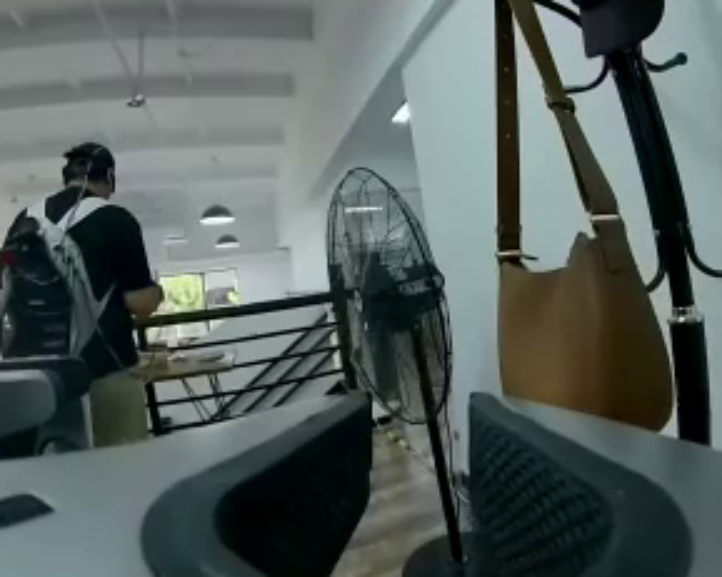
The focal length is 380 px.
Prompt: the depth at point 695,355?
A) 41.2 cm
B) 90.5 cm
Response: A

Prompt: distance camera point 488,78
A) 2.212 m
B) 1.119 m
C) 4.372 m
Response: B

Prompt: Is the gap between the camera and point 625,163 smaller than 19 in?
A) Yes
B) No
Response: B

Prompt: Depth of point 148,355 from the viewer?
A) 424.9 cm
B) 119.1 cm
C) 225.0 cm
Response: C

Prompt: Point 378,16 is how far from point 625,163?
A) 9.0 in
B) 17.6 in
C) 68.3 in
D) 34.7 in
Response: C

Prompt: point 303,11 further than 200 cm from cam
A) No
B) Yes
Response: B

